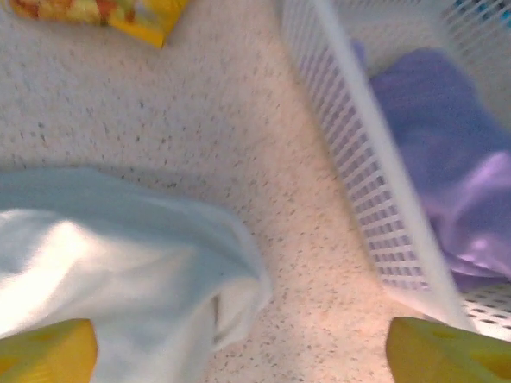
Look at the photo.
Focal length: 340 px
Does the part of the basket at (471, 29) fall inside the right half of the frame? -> yes
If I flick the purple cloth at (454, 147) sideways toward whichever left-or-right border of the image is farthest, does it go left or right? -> left
